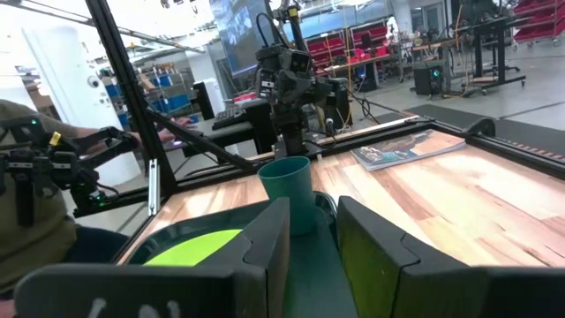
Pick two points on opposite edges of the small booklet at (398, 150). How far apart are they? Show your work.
True span ≈ 23.5 cm
Edges: (358, 160), (455, 136)
Apparent span = √((455 − 358)² + (160 − 136)²) = 100 px
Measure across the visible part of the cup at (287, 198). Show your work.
True span ≈ 12.3 cm
Edges: (282, 159), (293, 235)
Apparent span = √((293 − 282)² + (235 − 159)²) = 77 px
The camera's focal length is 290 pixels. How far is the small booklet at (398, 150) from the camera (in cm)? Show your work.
Depth = focal length × true span ÷ apparent span = 290 × 23.5 ÷ 100 = 68.2 cm
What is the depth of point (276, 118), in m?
0.734
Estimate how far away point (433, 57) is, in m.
4.851
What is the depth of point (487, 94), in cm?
424.6
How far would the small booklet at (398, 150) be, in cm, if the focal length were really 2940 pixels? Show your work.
Depth = focal length × true span ÷ apparent span = 2940 × 23.5 ÷ 100 = 690.9 cm
